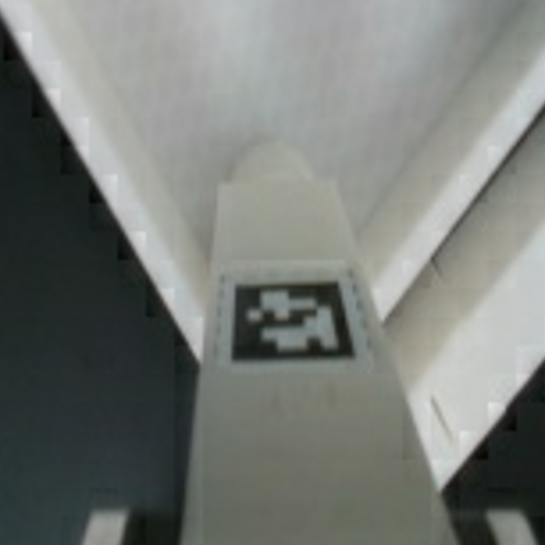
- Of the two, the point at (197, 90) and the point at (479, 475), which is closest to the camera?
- the point at (197, 90)
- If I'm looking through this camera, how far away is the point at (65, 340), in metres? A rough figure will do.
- around 0.18 m
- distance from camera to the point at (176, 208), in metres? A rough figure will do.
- around 0.17 m
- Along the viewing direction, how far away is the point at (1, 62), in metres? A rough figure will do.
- around 0.17 m
